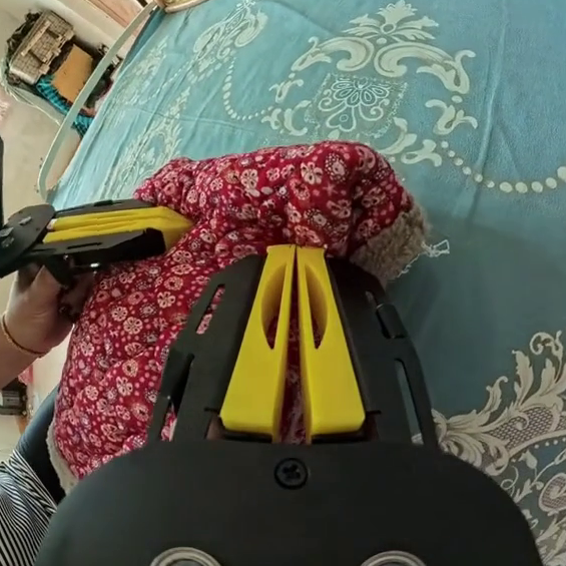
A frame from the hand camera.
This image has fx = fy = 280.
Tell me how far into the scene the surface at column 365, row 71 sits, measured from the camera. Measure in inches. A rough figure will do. 11
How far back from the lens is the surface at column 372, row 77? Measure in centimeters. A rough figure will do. 28
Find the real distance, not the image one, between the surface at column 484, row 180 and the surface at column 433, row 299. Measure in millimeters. 123
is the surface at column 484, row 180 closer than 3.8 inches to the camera nope
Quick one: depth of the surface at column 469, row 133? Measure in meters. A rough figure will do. 0.22
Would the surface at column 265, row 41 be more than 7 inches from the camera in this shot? yep
